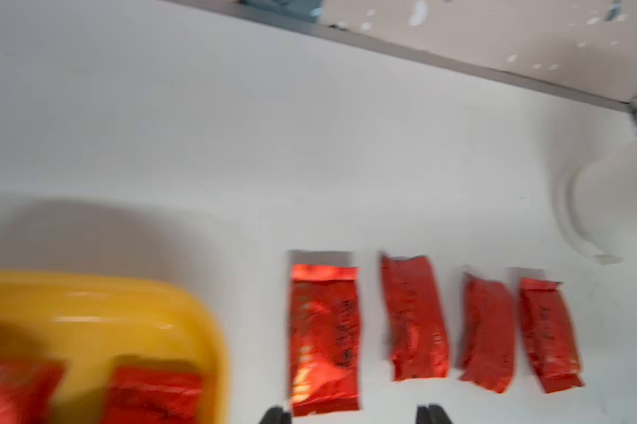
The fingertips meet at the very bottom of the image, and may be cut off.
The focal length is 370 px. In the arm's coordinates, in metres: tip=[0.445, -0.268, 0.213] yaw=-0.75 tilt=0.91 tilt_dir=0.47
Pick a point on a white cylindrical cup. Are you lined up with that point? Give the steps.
White cylindrical cup: pixel (622, 198)
Spot straight below the gripper: (245, 383)
Gap right in the picture ≈ 0.347 m
Gap up in the picture ≈ 0.160 m
Picture right, in the arm's axes = (cos(yaw), sin(yaw)) = (cos(-0.75), sin(-0.75)) = (0.732, -0.682)
Picture up, in the arm's axes = (-sin(yaw), cos(yaw)) = (0.682, 0.732)
Move = gap right × picture right + gap up × picture up = 0.347 × (0.732, -0.682) + 0.160 × (0.682, 0.732) = (0.363, -0.120) m
New position = tip + move = (0.445, -0.268) + (0.363, -0.120) = (0.808, -0.388) m
Distance to move = √(0.363² + (-0.120)²) = 0.382 m
Lined up (within 0.02 m)? 0.382 ≥ 0.02, so no
